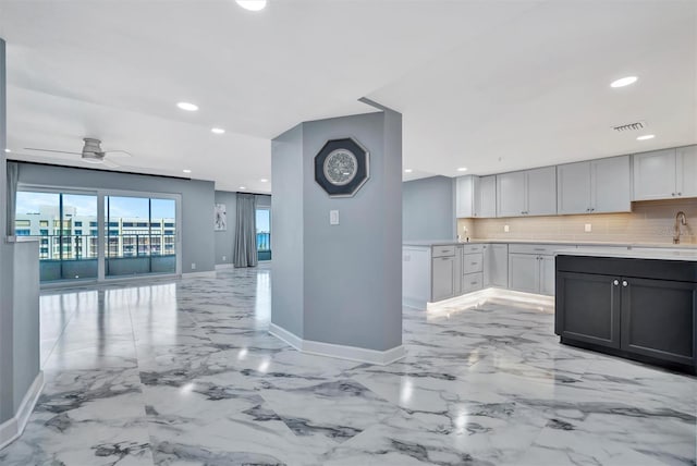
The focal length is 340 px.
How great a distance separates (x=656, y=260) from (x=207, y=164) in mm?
6465

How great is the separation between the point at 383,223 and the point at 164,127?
3.03 metres

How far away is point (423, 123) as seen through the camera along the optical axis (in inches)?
137

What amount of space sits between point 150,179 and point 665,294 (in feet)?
28.3

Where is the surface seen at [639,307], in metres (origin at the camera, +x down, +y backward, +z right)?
(0.60, -2.72, 2.33)

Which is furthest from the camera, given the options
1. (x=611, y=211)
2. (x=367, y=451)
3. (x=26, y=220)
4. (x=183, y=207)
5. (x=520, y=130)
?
(x=183, y=207)

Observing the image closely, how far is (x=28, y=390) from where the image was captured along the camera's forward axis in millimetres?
2102

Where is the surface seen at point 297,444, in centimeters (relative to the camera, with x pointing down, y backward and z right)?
(107, -172, -26)

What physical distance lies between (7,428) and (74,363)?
120 cm

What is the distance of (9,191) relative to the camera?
5.88m

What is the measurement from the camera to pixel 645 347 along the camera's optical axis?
2.69 metres

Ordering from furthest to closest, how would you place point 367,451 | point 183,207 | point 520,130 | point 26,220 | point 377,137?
point 183,207 > point 26,220 > point 520,130 > point 377,137 > point 367,451

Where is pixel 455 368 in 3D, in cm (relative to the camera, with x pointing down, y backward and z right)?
(107, -269, 85)

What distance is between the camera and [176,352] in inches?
121

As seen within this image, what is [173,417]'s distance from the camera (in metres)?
1.98

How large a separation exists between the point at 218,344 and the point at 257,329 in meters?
0.58

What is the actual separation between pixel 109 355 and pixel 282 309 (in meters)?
1.54

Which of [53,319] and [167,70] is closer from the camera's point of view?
[167,70]

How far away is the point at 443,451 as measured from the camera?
1.66m

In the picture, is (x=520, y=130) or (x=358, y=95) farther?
(x=520, y=130)

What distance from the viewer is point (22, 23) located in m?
1.73

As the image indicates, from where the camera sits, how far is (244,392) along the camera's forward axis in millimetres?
2295

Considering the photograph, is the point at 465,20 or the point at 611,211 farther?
the point at 611,211
